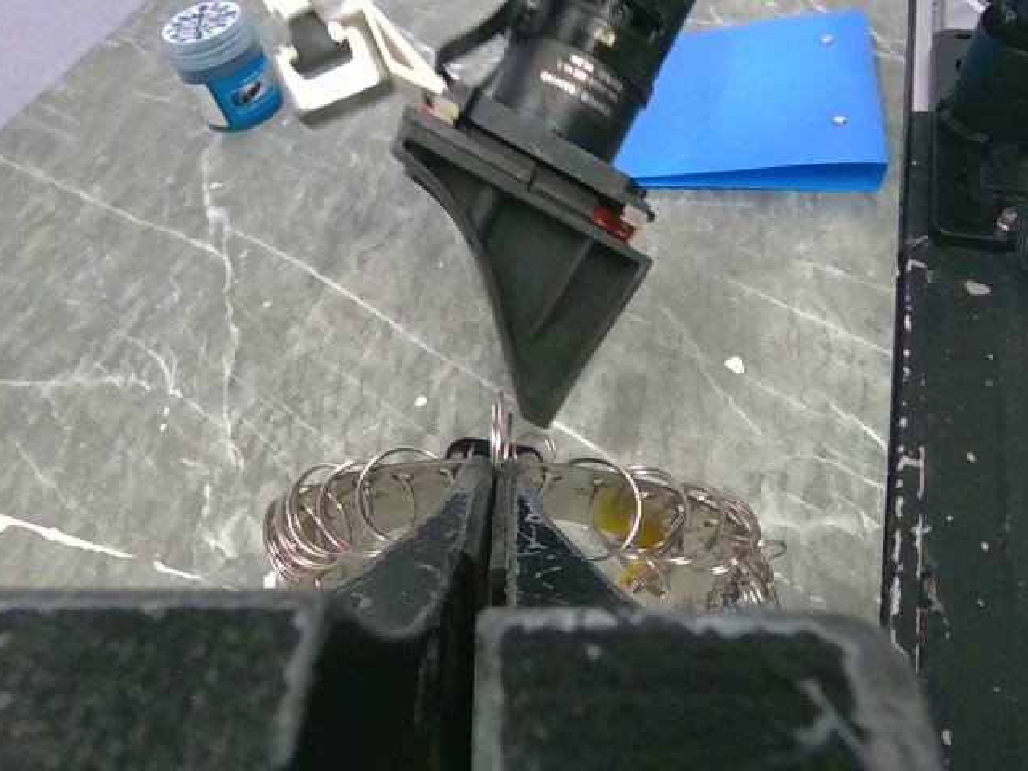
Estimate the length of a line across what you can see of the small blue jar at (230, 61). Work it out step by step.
Physical size ≈ 6.1 cm
Edges: (186, 84), (261, 46)
Apparent size = √((261 − 186)² + (84 − 46)²) = 84 px
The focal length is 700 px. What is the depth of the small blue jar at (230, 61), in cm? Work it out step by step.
Distance from the camera = focal length × physical size / apparent size = 700 × 6.1 / 84 = 50.8 cm
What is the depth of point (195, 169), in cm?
51.3
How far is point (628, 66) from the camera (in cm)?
25.8
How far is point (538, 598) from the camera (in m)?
0.078
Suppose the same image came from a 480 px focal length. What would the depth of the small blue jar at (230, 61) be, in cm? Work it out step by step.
Distance from the camera = focal length × physical size / apparent size = 480 × 6.1 / 84 = 34.9 cm
